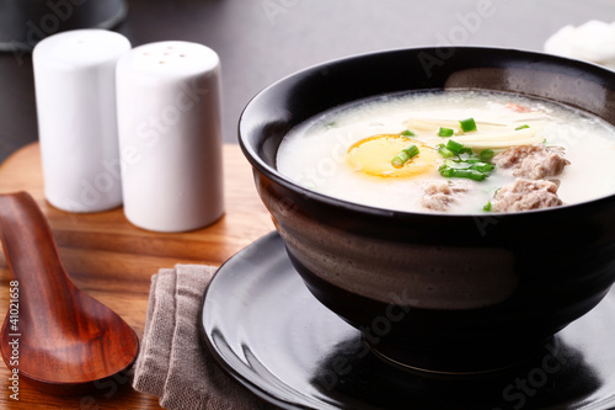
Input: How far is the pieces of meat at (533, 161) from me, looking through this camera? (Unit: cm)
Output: about 44.9 cm
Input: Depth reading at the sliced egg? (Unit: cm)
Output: about 46.8 cm
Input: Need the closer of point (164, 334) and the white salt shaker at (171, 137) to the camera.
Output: point (164, 334)
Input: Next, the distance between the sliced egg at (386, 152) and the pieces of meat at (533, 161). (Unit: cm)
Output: about 5.2 cm
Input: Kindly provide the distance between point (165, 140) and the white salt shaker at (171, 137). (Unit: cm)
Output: about 0.3 cm
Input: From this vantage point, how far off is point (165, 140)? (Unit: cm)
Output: about 57.8 cm
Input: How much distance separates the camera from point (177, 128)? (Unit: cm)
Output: about 57.8 cm
